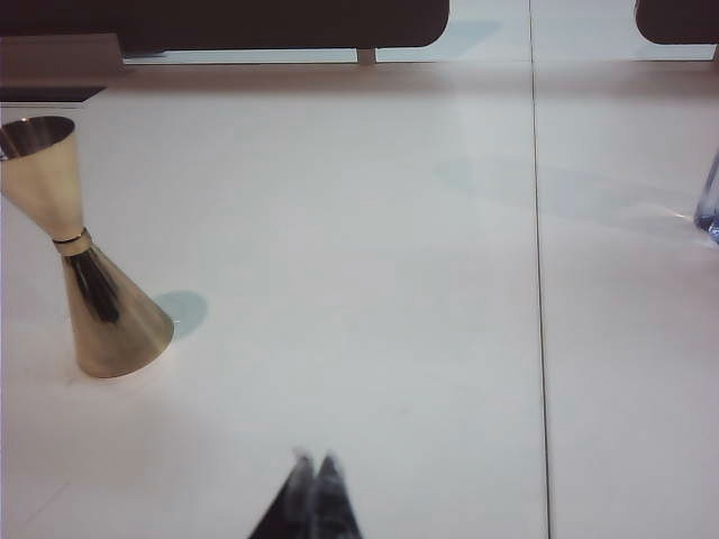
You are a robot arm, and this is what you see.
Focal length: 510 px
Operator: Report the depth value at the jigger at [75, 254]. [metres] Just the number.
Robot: 0.248
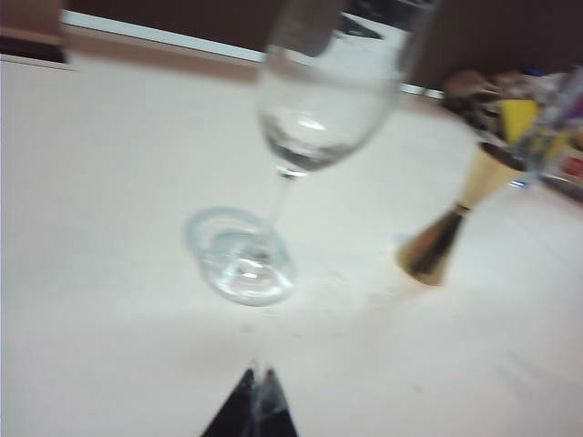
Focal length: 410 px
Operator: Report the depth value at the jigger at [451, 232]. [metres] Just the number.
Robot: 0.366
